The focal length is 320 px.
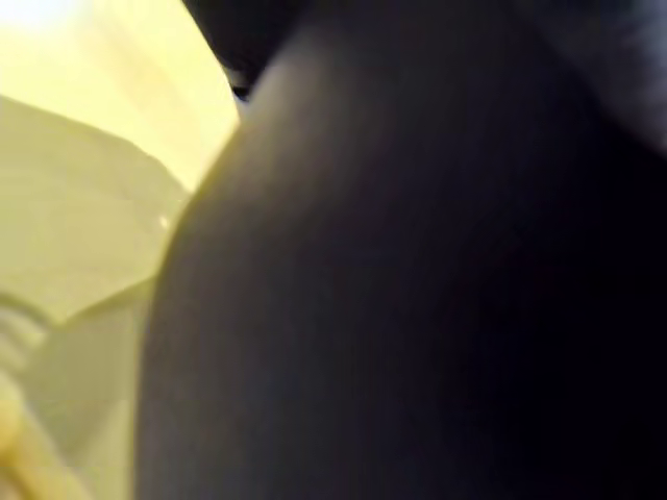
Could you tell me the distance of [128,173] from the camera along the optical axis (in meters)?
0.111

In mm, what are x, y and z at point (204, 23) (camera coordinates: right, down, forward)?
(-28, -50, 66)

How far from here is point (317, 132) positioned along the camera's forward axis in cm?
7.4

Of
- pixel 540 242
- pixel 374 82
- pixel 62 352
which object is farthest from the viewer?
pixel 62 352

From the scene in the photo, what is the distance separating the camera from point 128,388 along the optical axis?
0.097 metres

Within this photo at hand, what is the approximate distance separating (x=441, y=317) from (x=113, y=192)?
0.114m

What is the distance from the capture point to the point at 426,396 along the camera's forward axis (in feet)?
0.159

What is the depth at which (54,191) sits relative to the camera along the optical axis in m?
0.100

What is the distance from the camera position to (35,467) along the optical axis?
76mm

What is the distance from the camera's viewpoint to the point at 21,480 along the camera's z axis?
0.240ft

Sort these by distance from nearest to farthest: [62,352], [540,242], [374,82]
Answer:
[540,242] → [374,82] → [62,352]

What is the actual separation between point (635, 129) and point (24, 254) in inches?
5.43

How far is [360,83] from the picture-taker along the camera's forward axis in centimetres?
6.8

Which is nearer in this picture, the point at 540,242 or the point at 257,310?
the point at 540,242

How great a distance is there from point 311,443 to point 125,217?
0.324 ft

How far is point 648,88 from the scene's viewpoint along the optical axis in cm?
4.3

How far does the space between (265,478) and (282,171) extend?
0.213 feet

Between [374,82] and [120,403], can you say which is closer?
[374,82]

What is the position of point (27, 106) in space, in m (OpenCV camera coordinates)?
(-0.097, -0.051, 0.099)

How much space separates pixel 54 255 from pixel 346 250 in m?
0.093

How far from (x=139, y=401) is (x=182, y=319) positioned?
0.028 metres

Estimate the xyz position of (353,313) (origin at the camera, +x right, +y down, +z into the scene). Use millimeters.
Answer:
(2, 7, 57)

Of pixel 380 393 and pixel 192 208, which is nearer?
pixel 380 393
